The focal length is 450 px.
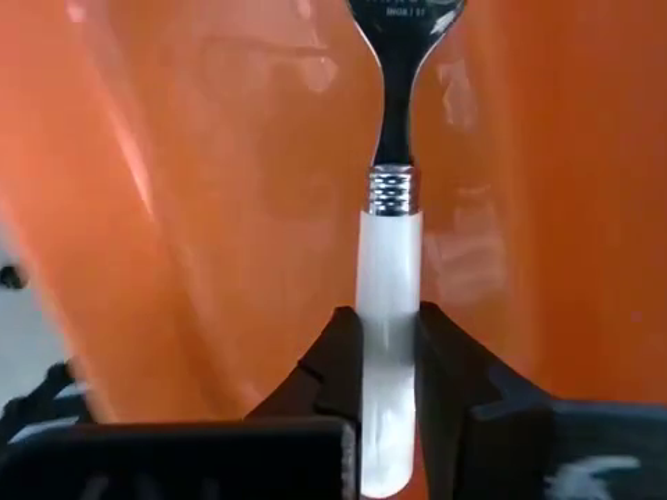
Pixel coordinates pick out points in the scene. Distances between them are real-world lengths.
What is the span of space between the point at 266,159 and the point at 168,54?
1.63 inches

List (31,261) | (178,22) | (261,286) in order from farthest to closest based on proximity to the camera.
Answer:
(261,286), (178,22), (31,261)

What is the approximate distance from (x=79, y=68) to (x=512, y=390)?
0.140 meters

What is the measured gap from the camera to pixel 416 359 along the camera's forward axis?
94 mm

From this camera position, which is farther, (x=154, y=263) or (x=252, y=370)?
(x=252, y=370)

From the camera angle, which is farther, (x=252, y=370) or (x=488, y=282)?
(x=252, y=370)

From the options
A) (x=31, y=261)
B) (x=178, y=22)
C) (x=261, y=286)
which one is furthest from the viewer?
(x=261, y=286)

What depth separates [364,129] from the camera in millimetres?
134

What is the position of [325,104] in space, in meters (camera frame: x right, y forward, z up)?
(-0.002, 0.134, 0.043)

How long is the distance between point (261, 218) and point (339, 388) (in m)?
0.090

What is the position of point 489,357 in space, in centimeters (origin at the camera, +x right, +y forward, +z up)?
(2.7, 7.7, -1.9)

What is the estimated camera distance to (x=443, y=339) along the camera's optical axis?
0.085 m

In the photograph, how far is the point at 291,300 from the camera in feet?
0.514

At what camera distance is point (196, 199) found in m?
0.149

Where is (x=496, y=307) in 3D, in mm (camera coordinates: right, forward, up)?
(54, 149, -19)

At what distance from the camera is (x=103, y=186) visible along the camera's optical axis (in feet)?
0.435

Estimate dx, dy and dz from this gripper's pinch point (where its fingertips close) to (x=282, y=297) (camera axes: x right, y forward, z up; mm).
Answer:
(-29, 48, 2)

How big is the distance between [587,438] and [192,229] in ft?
0.445

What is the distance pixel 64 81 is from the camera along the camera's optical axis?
0.125 metres

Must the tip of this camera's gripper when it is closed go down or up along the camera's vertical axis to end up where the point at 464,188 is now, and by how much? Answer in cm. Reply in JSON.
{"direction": "up", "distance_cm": 3.8}

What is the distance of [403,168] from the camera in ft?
0.298

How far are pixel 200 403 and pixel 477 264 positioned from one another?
103mm

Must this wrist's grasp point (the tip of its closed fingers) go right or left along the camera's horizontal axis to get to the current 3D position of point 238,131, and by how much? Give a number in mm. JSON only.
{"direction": "left", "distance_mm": 41}

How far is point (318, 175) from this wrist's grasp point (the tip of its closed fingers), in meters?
0.055

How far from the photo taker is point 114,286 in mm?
130

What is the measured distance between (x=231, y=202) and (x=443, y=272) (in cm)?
7.3

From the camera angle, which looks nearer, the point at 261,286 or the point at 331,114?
the point at 331,114
